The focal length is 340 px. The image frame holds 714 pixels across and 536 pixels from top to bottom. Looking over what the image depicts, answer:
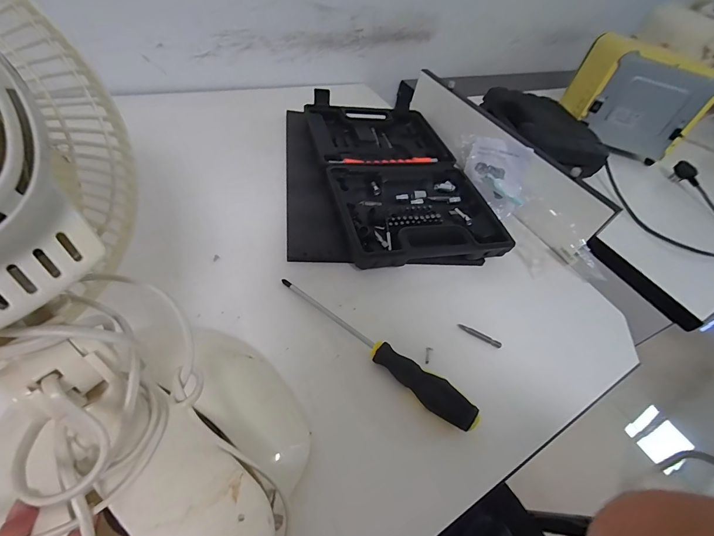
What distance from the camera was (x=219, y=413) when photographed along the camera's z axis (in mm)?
229

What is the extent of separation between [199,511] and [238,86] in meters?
0.638

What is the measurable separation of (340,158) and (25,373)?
0.421 m

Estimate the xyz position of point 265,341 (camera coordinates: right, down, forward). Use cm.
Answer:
(-8.6, 6.9, 32.4)

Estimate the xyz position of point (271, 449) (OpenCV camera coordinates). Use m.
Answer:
(-0.058, 0.124, 0.235)

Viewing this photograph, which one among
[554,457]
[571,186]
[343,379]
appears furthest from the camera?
[554,457]

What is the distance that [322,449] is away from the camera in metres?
0.276

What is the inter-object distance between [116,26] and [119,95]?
0.091m

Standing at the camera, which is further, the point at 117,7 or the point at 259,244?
the point at 117,7

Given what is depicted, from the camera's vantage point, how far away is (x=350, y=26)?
646 millimetres

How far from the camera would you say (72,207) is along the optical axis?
5.09 inches

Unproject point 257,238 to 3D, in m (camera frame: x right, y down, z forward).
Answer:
(-0.116, -0.034, 0.401)

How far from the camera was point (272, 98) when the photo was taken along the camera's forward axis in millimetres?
613

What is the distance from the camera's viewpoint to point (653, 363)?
168.6 cm

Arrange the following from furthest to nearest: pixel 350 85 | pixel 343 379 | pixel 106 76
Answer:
pixel 350 85 > pixel 106 76 > pixel 343 379

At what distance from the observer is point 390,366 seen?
0.316 meters

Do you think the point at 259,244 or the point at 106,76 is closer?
the point at 259,244

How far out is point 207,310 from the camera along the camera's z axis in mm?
330

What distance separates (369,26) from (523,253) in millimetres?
518

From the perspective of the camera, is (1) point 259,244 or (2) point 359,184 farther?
(2) point 359,184

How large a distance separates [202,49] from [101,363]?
1.931ft

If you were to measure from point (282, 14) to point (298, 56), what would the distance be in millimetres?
65

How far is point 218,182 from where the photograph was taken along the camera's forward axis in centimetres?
45.7
